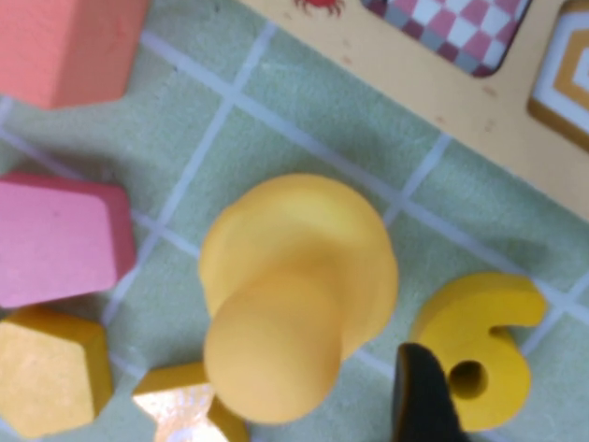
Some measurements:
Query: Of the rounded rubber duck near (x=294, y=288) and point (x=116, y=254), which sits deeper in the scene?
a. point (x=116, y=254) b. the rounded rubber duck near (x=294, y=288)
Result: a
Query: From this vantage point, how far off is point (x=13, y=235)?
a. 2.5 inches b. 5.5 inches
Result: b
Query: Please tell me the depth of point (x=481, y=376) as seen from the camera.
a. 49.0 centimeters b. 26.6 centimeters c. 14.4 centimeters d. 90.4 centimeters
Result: c
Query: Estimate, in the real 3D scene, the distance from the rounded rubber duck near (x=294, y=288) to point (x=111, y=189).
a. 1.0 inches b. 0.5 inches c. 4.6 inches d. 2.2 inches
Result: d
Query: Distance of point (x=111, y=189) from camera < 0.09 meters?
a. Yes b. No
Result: b
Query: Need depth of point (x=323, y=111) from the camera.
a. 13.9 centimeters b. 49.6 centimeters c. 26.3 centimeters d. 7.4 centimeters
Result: a
